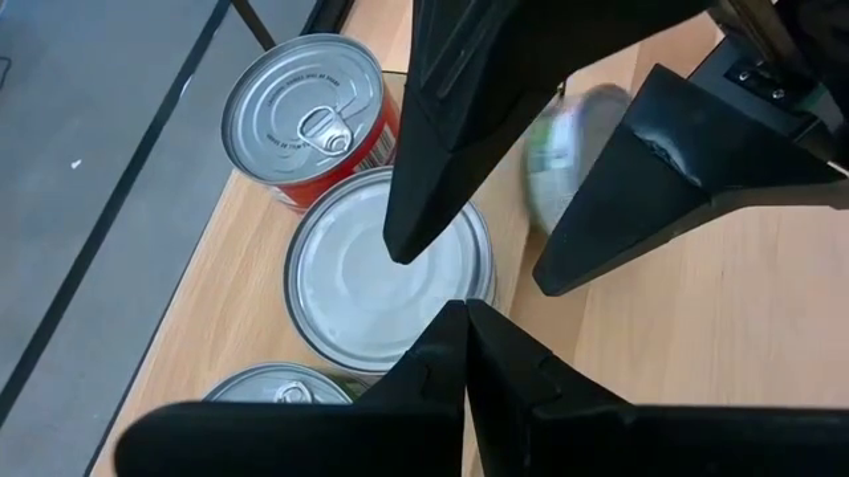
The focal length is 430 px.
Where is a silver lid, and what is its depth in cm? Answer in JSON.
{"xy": [305, 101], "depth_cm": 21.2}
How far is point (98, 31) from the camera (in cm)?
193.7
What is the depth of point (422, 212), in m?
0.09
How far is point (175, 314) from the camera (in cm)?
25.4
